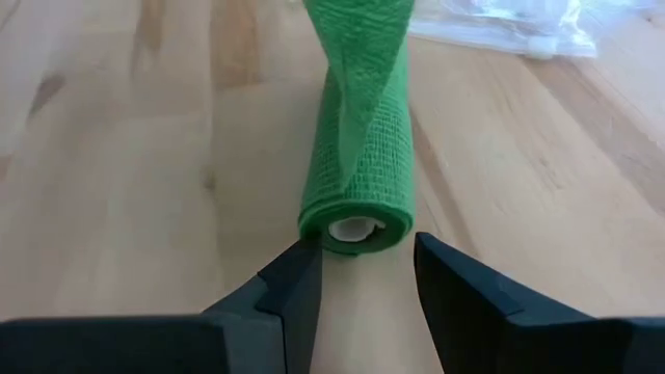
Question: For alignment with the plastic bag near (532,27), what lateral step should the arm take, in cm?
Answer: right 10.9

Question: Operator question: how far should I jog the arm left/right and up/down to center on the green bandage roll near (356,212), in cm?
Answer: left 0.5, up 1.4

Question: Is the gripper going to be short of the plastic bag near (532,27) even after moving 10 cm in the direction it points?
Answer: yes

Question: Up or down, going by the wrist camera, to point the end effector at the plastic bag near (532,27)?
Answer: up

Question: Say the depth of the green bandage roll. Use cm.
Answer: 9.9

